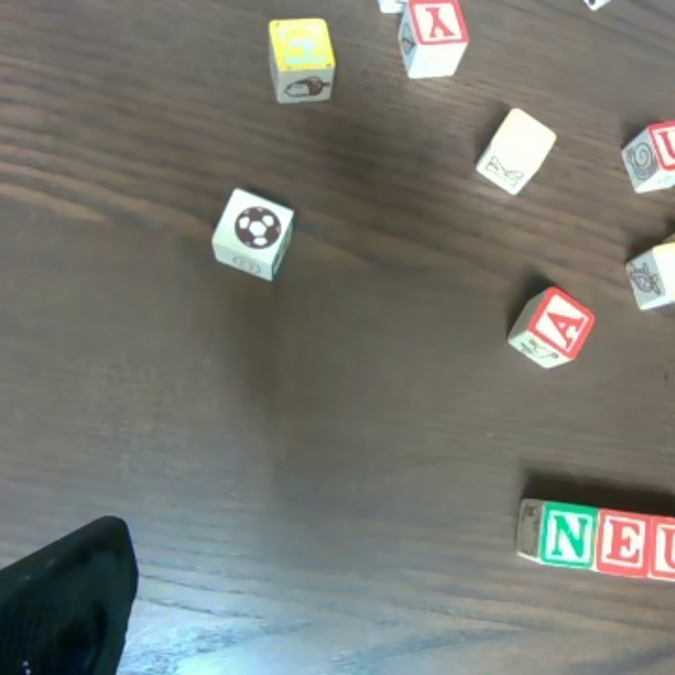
What's the remaining forward stroke to the J-marked block at [555, 321]?
about 21.8 cm

Distance from the jaw tips to the wooden cube at [252, 237] along the approach axis?
about 20.8 cm

Which way to the wooden cube at [252, 237] from the tool tip, left or right?
left

Does the ray from the fingers go within 4.1 cm of the J-marked block at [555, 321]?
no

